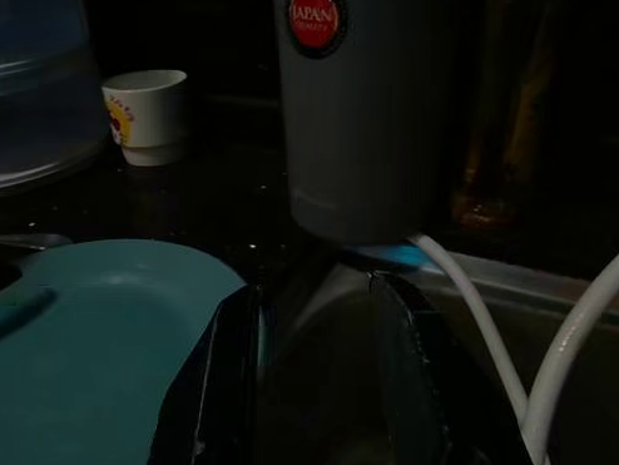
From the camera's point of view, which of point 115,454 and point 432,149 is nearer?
point 115,454

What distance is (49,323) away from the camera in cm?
28.2

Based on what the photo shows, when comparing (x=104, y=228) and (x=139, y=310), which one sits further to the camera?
(x=104, y=228)

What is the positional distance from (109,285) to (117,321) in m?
0.04

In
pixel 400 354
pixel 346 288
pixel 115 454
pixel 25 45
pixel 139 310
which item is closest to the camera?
pixel 400 354

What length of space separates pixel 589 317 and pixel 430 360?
0.587ft

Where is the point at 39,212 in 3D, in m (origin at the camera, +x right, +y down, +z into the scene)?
(-0.236, -0.018, 0.421)

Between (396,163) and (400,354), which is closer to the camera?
(400,354)

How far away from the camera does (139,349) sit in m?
0.27

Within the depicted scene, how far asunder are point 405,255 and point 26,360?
0.848 ft

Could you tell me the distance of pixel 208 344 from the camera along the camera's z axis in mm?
84

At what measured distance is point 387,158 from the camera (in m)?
0.33

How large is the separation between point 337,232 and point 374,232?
26 millimetres

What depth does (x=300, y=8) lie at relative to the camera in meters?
0.29

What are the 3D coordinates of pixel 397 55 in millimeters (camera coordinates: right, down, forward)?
(50, -103, 290)

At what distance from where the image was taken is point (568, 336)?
0.23 meters

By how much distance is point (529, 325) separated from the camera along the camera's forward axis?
1.128 ft

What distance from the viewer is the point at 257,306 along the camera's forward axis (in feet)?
0.31

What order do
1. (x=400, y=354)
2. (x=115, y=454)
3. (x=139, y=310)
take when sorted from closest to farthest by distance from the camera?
(x=400, y=354)
(x=115, y=454)
(x=139, y=310)

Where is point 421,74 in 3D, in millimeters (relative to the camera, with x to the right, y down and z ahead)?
(66, -95, 302)

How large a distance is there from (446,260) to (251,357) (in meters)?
0.29

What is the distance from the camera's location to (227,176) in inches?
18.59

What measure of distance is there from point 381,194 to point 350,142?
0.04 m
